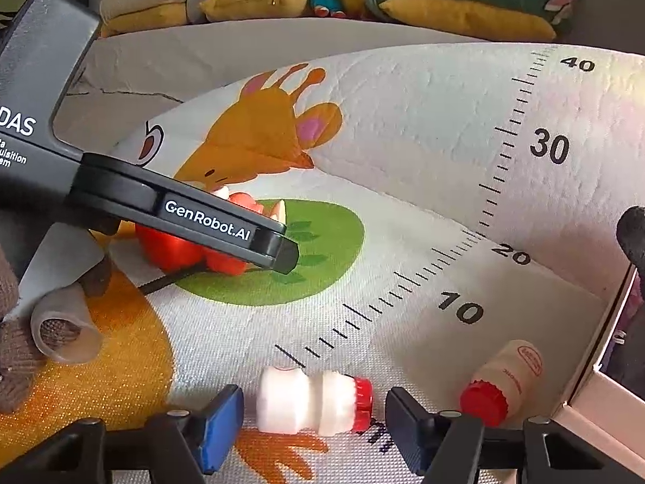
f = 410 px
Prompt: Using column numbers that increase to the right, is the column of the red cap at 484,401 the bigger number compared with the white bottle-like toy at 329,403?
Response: yes

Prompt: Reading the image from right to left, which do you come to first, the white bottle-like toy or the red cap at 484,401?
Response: the red cap

